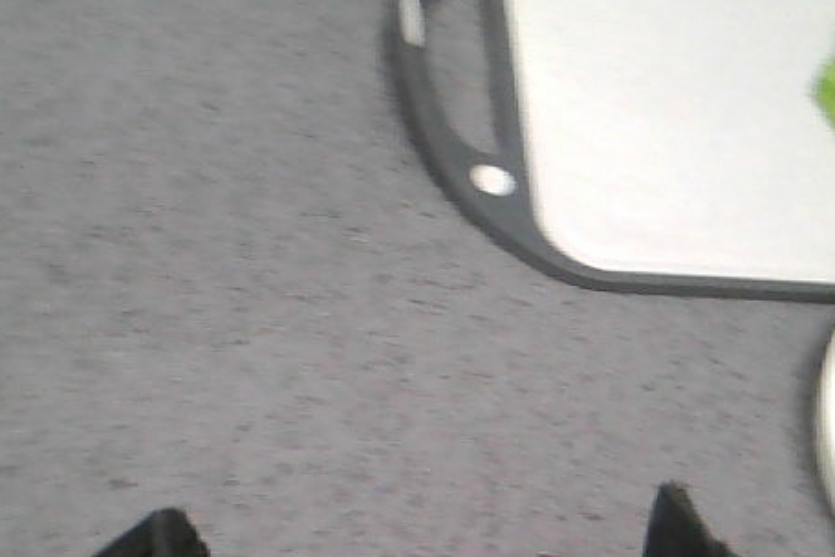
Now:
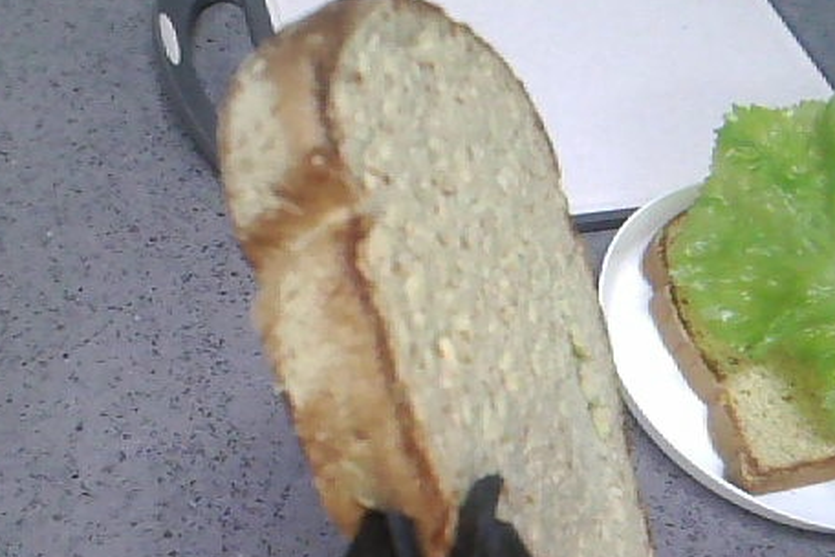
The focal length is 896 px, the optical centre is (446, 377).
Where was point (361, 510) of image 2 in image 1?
moved
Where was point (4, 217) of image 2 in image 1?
[203, 173]
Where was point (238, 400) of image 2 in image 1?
[418, 427]
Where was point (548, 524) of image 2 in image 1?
out of view
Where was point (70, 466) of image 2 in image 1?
[231, 464]
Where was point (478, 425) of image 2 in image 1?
out of view
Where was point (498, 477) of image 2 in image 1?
out of view
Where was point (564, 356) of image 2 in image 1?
out of view
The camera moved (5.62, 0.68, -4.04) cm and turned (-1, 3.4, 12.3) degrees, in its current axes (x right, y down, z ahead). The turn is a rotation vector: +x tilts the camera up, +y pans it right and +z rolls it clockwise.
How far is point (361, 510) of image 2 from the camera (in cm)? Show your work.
In image 1: it moved, so can't triangulate
Estimated depth ≈ 11.7 cm
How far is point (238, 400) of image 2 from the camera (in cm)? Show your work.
In image 1: (418, 427)
Lens distortion: small
Without the rotation = (418, 427) rotated by (1, -3.4, -12.3) degrees = (375, 422)
Parallax in x = 375 − 238 = 137 px
Pixels from centre = 375 − 446 = -71 px
Depth = (focal length × move right − pixels from centre × move ahead) / parallax = (896 × 5.62 − (-71) × (-4.04)) / 137 = (5035.52 − 286.84) / 137 = 4748.68 / 137 = 34.7 cm
